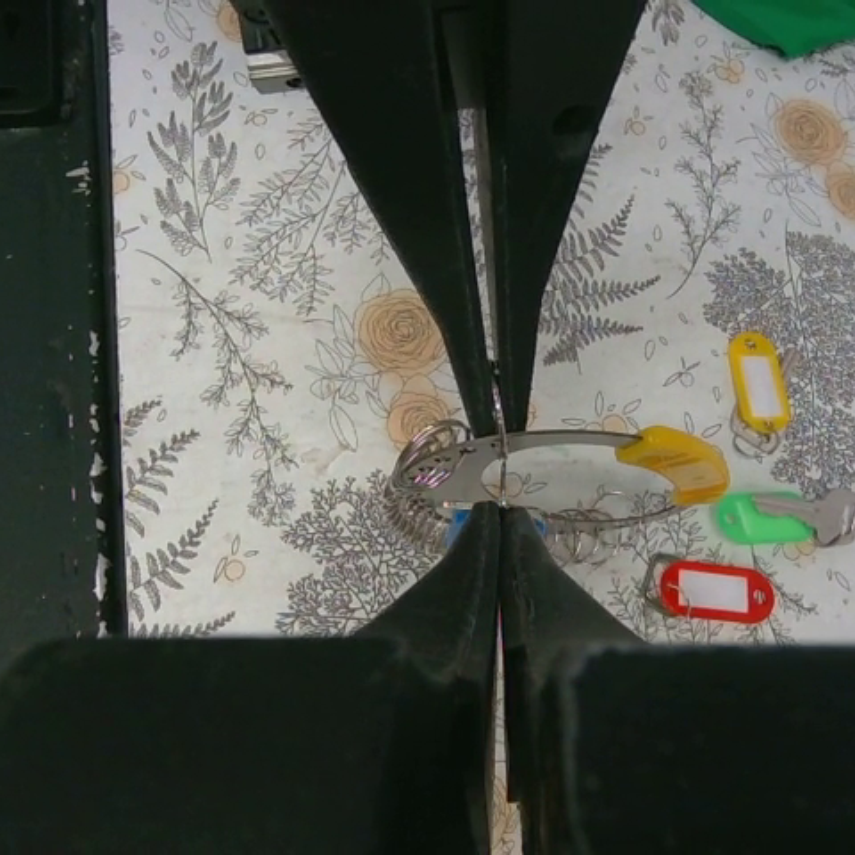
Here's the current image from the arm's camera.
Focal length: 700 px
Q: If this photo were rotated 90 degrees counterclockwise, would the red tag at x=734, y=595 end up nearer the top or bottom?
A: top
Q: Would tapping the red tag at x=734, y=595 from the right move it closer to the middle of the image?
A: yes
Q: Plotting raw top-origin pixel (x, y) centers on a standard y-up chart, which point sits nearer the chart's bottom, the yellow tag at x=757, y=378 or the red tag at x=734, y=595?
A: the yellow tag
